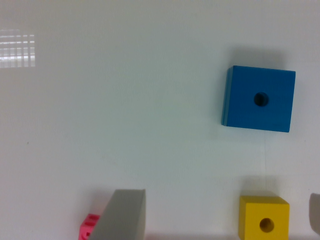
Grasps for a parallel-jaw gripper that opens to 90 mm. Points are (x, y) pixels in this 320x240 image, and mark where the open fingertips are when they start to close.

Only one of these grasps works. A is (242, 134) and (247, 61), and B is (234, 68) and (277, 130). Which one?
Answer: A

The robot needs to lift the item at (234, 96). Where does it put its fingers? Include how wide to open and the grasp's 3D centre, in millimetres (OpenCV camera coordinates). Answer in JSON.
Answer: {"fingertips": [[218, 95], [294, 103]], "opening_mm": 90, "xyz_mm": [114, -24, 368]}

